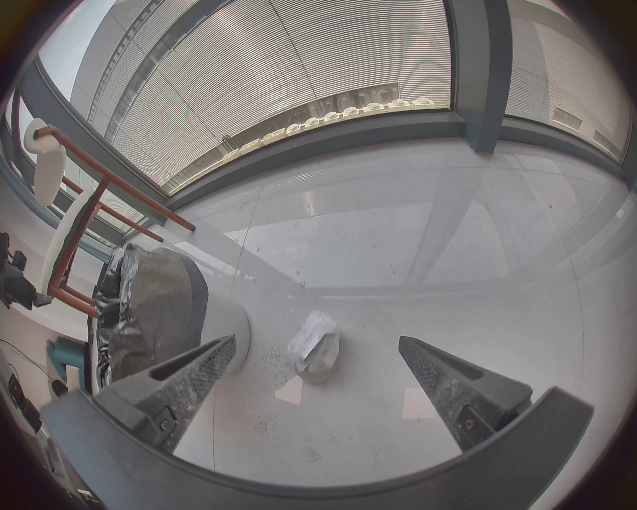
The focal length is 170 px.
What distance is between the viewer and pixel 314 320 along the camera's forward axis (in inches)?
9.81

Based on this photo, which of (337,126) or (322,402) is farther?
(337,126)

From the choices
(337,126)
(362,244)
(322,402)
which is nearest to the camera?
(322,402)

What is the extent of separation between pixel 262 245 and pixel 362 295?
0.840 ft

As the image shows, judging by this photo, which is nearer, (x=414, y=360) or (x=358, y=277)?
(x=414, y=360)

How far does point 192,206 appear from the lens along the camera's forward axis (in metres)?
0.688

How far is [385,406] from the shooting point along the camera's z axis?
7.01 inches

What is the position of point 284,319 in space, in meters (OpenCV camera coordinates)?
(-0.059, 0.114, 0.295)

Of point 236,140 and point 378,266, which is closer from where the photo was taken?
point 378,266

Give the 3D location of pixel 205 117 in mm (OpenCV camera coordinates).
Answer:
(-384, -470, 422)

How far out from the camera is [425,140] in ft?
1.180

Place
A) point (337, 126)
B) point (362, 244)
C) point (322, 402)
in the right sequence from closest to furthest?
point (322, 402) → point (362, 244) → point (337, 126)

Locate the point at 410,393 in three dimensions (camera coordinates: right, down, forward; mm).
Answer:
(125, 186, 175)

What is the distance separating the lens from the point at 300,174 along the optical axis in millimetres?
466

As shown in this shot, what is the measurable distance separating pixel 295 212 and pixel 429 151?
370mm

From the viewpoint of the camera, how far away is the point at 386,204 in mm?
318

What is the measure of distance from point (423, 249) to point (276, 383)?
12.90 inches

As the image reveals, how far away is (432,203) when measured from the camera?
27.7 cm

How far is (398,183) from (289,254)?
0.906 feet

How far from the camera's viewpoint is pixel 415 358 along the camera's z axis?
0.238 feet

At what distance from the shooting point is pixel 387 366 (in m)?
0.203

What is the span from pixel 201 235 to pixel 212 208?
125mm

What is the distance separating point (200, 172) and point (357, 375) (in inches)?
36.16
